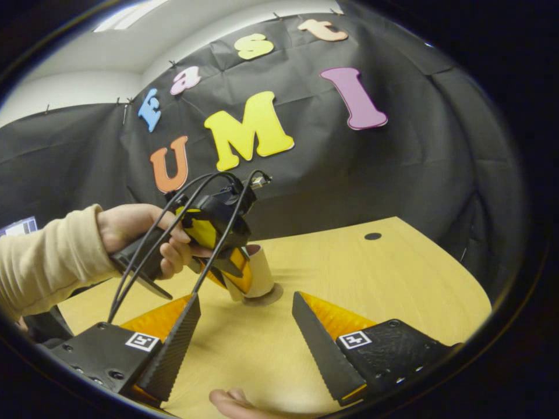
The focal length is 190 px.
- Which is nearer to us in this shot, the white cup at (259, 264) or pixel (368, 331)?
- The nearer one is pixel (368, 331).
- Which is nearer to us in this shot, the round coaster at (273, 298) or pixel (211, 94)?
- The nearer one is the round coaster at (273, 298).
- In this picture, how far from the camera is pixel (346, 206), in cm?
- Around 61.4 cm.
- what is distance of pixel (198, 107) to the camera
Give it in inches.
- Estimated at 28.0 in.
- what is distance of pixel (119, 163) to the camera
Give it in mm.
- About 847 mm from the camera.
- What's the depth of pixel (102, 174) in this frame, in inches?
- 29.1 in, roughly.
